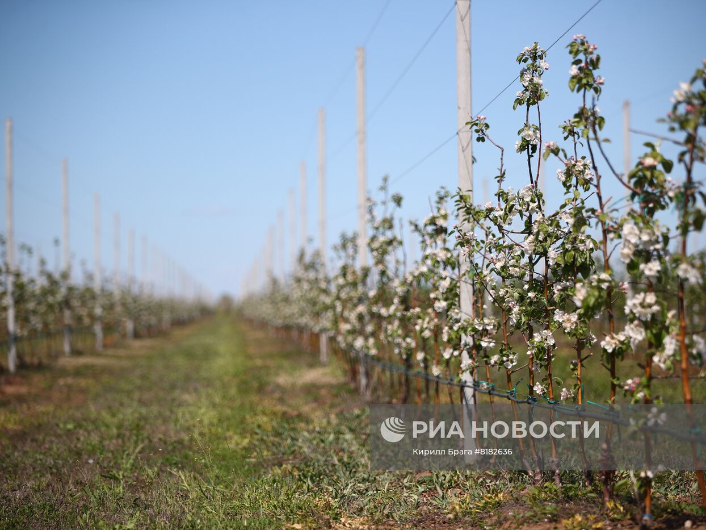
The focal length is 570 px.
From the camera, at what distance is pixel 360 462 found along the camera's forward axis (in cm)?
571

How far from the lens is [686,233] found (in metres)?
2.79

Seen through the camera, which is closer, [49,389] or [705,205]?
[705,205]

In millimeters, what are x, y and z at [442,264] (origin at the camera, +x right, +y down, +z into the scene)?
(911, -5, 5748)

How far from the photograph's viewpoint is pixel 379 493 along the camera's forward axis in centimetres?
478

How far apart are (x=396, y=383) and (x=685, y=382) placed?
681 centimetres

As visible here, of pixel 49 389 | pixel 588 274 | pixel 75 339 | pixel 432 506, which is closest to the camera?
pixel 588 274

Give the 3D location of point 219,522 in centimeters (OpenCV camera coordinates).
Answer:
(-99, 192, 426)

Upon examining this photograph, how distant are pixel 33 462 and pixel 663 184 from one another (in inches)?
261

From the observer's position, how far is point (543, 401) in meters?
4.39

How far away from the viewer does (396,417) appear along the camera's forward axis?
7.36 meters

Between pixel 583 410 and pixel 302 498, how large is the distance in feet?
7.88

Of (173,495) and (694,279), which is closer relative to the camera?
(694,279)

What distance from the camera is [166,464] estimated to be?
20.1 feet

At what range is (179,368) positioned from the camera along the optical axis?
607 inches

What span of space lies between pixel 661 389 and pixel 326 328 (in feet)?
23.4

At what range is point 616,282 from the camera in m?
3.29

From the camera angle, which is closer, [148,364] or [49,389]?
[49,389]

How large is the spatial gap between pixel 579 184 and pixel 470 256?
120 cm

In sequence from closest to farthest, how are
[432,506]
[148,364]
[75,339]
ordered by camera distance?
1. [432,506]
2. [148,364]
3. [75,339]

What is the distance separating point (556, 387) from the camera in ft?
25.5

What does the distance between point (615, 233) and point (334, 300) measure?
842 centimetres

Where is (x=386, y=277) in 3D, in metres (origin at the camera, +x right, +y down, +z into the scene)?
(0.49, 0.18, 8.20)
